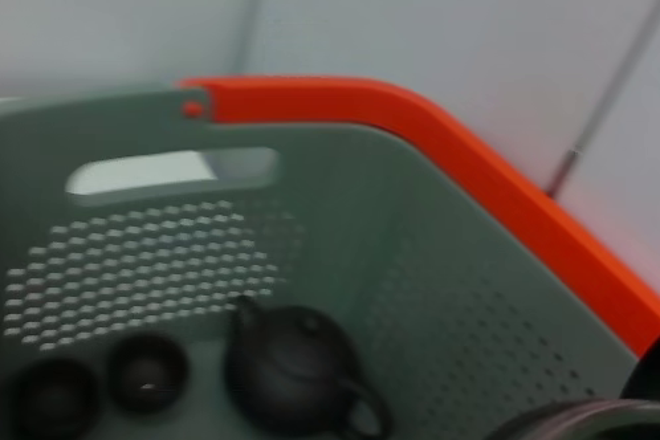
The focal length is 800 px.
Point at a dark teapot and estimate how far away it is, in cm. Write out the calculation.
Location: (294, 381)
Opposite edges: (225, 359), (366, 383)
Size in the image = √((366 − 225)² + (383 − 359)²) = 143 px
Actual size ≈ 8.2 cm
Depth = focal length × actual size / size in the image = 800 × 8.2 / 143 = 45.9 cm
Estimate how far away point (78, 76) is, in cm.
69.0
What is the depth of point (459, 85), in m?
0.487
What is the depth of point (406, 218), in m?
0.443
